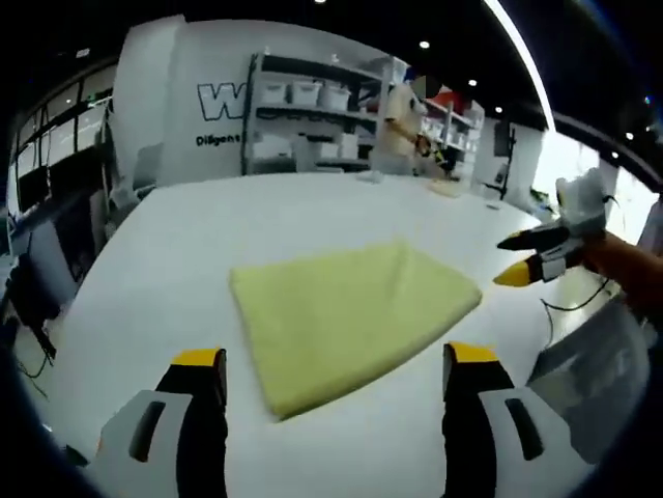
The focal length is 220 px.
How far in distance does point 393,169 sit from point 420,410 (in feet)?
5.074

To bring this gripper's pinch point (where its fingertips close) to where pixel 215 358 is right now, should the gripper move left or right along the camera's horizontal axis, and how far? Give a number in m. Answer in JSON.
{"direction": "left", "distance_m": 0.054}

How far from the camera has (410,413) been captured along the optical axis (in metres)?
0.161

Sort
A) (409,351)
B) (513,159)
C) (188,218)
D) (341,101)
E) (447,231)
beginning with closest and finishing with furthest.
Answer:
(409,351)
(188,218)
(447,231)
(341,101)
(513,159)

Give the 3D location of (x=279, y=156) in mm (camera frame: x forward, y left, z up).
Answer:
(2084, 590, 949)

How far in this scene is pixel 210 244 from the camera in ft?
1.293

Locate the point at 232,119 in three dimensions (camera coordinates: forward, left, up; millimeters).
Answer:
(2013, 1192, 1472)

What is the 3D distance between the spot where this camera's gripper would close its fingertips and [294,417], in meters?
0.112

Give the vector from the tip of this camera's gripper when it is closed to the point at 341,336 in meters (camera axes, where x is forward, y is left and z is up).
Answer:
(0.121, -0.008, -0.053)

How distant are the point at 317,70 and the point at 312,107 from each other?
64.2cm

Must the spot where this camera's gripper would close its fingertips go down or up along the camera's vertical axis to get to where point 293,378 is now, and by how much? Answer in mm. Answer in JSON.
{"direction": "down", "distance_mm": 79}

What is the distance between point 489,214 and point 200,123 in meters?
2.759

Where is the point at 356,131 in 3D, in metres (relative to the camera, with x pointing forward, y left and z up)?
(2.856, -0.296, 1.685)

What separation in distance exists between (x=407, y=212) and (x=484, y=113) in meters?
5.491

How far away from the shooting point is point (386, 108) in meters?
1.347

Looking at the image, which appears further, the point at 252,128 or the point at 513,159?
the point at 513,159

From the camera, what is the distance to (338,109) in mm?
2011

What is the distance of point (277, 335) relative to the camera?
0.231 meters

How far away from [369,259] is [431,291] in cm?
12.6

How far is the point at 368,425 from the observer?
15.1 cm

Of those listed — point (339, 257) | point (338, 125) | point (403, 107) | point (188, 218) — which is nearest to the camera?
point (339, 257)

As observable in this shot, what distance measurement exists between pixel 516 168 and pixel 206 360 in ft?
19.471

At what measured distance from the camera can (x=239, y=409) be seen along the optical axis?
0.149 meters

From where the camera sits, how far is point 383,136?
1.476 m

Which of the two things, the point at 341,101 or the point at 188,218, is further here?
the point at 341,101

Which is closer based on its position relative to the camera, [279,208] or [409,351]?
[409,351]

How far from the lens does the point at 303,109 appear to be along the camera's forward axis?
73.25 inches
